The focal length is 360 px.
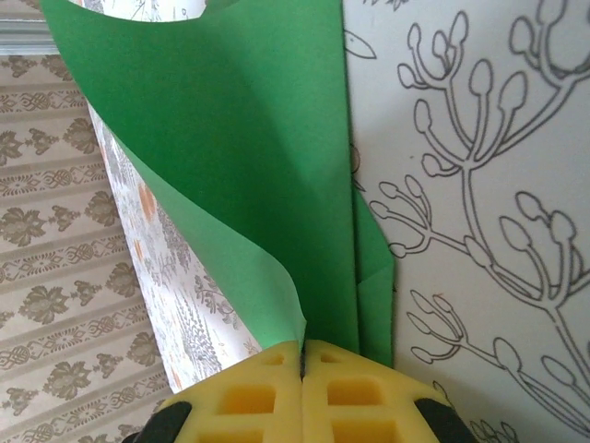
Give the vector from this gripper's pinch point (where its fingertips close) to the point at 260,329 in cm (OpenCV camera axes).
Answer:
(-1.2, -0.3, 1.3)

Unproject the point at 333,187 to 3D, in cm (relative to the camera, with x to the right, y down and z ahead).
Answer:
(0.8, -0.7, 7.9)

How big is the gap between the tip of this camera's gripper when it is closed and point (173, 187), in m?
0.056

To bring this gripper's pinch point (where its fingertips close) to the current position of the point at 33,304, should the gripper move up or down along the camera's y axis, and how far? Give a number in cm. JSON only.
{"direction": "down", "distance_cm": 10.8}

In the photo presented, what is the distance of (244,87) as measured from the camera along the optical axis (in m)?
0.089

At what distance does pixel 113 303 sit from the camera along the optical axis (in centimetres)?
67.8

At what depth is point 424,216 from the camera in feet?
0.217

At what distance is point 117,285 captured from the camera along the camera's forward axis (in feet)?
2.244

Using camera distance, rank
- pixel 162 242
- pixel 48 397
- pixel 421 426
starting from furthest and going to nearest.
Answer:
pixel 48 397
pixel 162 242
pixel 421 426

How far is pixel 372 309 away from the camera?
81 mm

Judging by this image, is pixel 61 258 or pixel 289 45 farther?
pixel 61 258

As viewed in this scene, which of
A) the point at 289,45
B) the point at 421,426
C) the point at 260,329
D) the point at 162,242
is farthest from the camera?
the point at 162,242

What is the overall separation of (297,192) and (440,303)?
39 mm

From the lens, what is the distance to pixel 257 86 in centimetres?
8.7

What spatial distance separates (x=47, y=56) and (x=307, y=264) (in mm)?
787

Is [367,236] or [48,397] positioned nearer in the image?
[367,236]

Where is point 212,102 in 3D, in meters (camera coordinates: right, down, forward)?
(-0.022, -0.031, 0.093)

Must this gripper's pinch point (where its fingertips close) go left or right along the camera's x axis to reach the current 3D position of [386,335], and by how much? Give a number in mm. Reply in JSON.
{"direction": "right", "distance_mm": 19}

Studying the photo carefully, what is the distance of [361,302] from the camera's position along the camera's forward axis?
8.2 cm

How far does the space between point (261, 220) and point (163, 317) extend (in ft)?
1.426

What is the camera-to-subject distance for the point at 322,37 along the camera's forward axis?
0.073 metres

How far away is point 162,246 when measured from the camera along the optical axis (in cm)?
32.7

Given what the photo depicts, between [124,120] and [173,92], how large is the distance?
15 millimetres

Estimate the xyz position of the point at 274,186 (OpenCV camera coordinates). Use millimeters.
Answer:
(-6, -9, 90)

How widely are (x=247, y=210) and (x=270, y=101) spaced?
0.094 ft

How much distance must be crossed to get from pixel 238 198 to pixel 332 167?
2.9cm

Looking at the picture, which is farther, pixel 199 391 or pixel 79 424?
pixel 79 424
